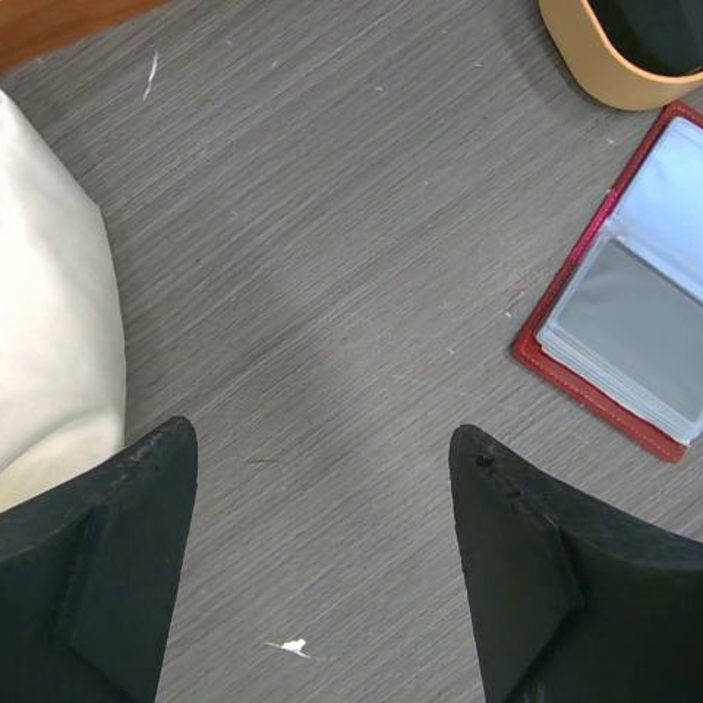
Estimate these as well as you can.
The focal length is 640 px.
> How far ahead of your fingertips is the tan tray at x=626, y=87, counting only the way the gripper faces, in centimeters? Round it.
Something like 20 cm.
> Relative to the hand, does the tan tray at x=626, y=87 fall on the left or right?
For the tan tray at x=626, y=87, it's right.
